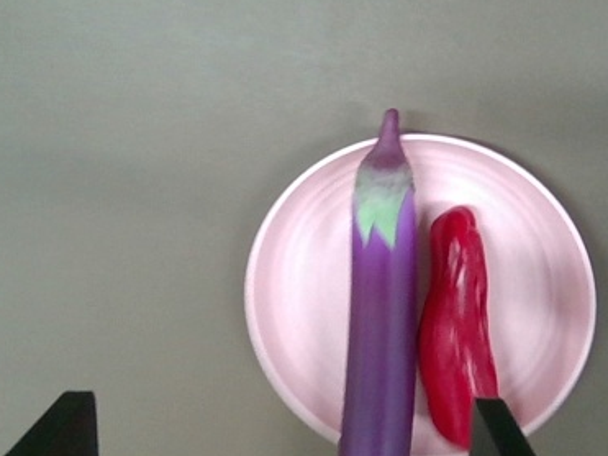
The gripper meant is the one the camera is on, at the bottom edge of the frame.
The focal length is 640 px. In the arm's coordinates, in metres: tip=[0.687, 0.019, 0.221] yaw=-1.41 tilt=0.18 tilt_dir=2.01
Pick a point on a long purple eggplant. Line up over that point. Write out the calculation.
Long purple eggplant: at (382, 310)
Spot straight below the gripper: (363, 265)
Gap right in the image ≈ 0.009 m
Gap up in the image ≈ -0.024 m
Image right, in the arm's axes = (cos(yaw), sin(yaw)) = (cos(-1.41), sin(-1.41)) = (0.160, -0.987)
Image up, in the arm's axes = (-sin(yaw), cos(yaw)) = (0.987, 0.160)
Move = gap right × image right + gap up × image up = 0.009 × (0.160, -0.987) + (-0.024) × (0.987, 0.160) = (-0.022, -0.013) m
New position = tip + move = (0.687, 0.019) + (-0.022, -0.013) = (0.665, 0.006) m
Length of the move = √((-0.022)² + (-0.013)²) = 0.026 m
Already lined up (within 0.02 m)? 0.026 ≥ 0.02, so no
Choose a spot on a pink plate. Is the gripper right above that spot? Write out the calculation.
Pink plate: at (543, 292)
Spot straight below the gripper: (363, 265)
Gap right in the image ≈ 0.098 m
Gap up in the image ≈ -0.025 m
Image right, in the arm's axes = (cos(yaw), sin(yaw)) = (cos(-1.41), sin(-1.41)) = (0.160, -0.987)
Image up, in the arm's axes = (-sin(yaw), cos(yaw)) = (0.987, 0.160)
Move = gap right × image right + gap up × image up = 0.098 × (0.160, -0.987) + (-0.025) × (0.987, 0.160) = (-0.009, -0.101) m
New position = tip + move = (0.687, 0.019) + (-0.009, -0.101) = (0.678, -0.082) m
Length of the move = √((-0.009)² + (-0.101)²) = 0.101 m
Lined up (within 0.02 m)? 0.101 ≥ 0.02, so no
